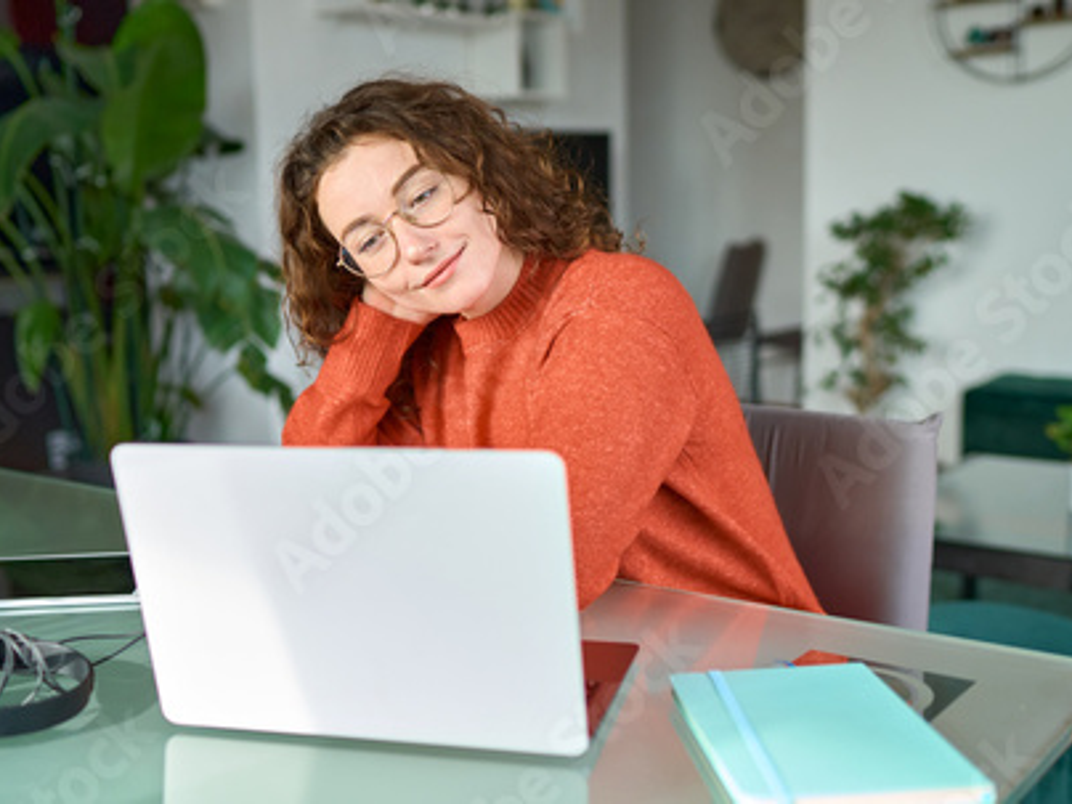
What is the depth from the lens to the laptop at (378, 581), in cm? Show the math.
Edge pixels: (137, 595), (577, 604)
Physical span across the line of sight ≈ 27.2 cm
Span in pixels = √((577 − 137)² + (604 − 595)²) = 440 px
Focal length ≈ 1140 px
Distance = focal length × physical span / span in pixels = 1140 × 27.2 / 440 = 70.5 cm
